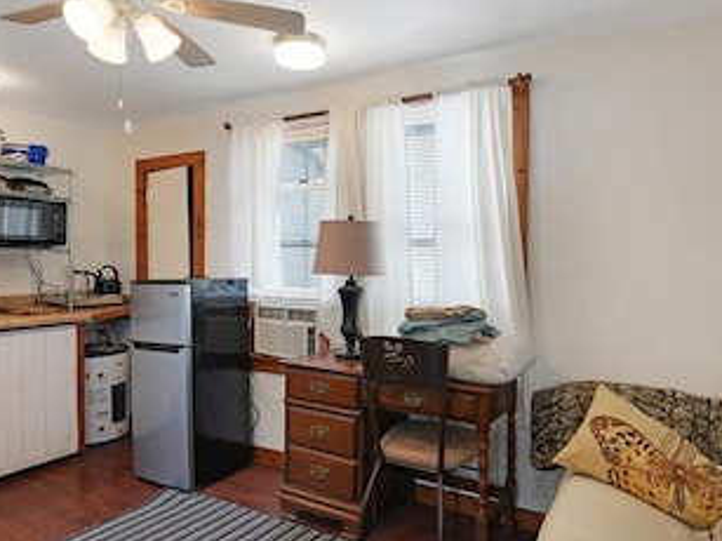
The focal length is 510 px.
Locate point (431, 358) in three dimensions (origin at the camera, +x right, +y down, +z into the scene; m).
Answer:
(0.29, 0.36, 2.07)

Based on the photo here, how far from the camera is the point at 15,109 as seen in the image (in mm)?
3607

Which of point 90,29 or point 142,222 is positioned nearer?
point 90,29

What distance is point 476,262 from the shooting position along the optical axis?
2586 mm

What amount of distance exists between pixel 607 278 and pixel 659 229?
304 mm

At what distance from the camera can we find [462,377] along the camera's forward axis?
2191mm

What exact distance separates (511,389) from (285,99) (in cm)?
221

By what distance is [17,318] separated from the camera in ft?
9.97

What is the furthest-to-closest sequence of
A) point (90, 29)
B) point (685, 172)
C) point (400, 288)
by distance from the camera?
point (400, 288)
point (685, 172)
point (90, 29)

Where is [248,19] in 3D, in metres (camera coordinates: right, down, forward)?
(-0.36, -0.80, 1.62)

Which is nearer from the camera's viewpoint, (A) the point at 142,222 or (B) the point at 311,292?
(B) the point at 311,292

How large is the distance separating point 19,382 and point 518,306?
2893 millimetres

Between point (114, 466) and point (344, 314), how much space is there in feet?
6.09

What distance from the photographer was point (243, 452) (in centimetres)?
330

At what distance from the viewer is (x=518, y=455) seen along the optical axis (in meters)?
2.53

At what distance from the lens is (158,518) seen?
2.56 m

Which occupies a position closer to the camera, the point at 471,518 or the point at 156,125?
the point at 471,518

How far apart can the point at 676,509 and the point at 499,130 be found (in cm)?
174

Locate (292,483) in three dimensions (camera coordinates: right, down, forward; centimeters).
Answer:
(-34, 109, 259)

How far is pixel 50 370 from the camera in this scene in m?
3.19

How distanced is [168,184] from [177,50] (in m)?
2.09

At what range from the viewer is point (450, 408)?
7.24 ft

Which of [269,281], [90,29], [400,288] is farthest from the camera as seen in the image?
[269,281]
